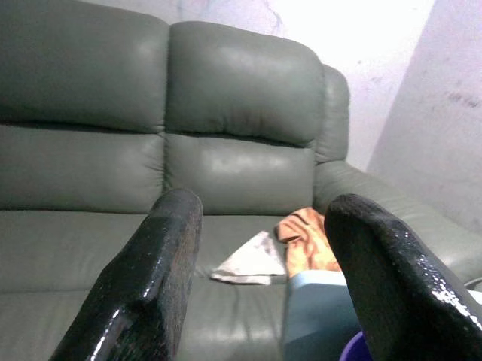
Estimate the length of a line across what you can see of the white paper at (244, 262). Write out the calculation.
Real size ≈ 10.8 cm
Edges: (236, 250), (259, 284)
Size in the image = √((259 − 236)² + (284 − 250)²) = 41 px
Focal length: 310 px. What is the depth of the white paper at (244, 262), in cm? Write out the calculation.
Depth = focal length × real size ÷ size in the image = 310 × 10.8 ÷ 41 = 81.7 cm
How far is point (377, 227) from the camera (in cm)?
7.4
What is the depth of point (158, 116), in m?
0.927
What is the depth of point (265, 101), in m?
0.968
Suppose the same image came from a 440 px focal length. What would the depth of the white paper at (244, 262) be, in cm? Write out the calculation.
Depth = focal length × real size ÷ size in the image = 440 × 10.8 ÷ 41 = 115.9 cm
